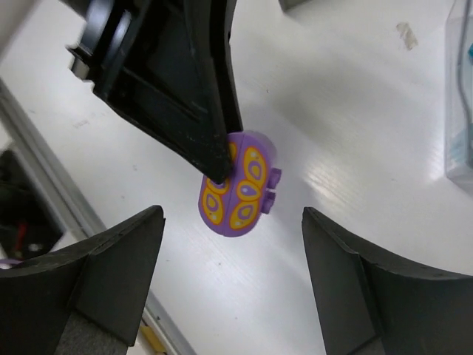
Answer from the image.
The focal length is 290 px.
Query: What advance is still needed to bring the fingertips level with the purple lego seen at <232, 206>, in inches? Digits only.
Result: 0.6
